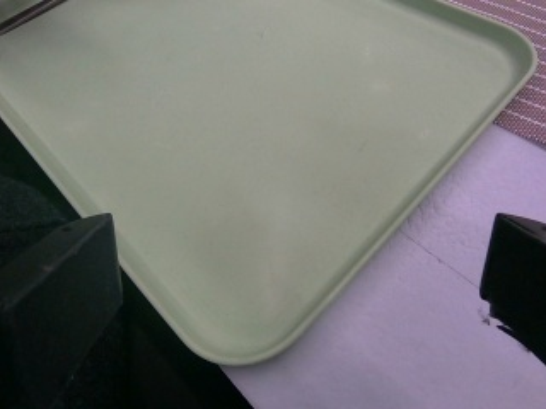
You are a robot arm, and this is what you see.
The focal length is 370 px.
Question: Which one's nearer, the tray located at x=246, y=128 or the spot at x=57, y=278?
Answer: Going with the spot at x=57, y=278.

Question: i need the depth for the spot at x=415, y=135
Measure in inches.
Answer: It's 8.5 inches away.

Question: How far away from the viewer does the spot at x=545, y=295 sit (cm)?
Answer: Its depth is about 7.6 centimeters.

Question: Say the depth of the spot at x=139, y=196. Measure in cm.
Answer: I'd estimate 21.7 centimeters.

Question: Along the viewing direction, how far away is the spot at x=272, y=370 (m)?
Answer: It's 0.165 meters away.

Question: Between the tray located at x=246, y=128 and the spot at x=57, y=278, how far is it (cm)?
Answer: About 18.2 centimeters apart.

